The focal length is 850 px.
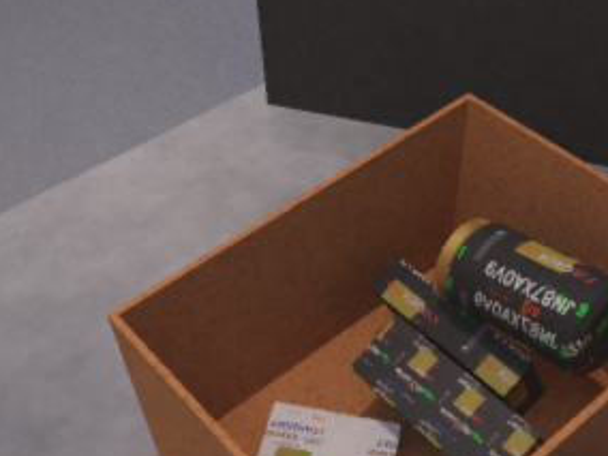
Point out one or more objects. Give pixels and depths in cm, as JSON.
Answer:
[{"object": "jar", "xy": [536, 296], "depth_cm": 68.6}]

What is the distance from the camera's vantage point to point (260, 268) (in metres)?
0.739

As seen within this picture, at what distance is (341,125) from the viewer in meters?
1.146

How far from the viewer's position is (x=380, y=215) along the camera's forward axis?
2.693ft

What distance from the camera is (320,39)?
3.150ft
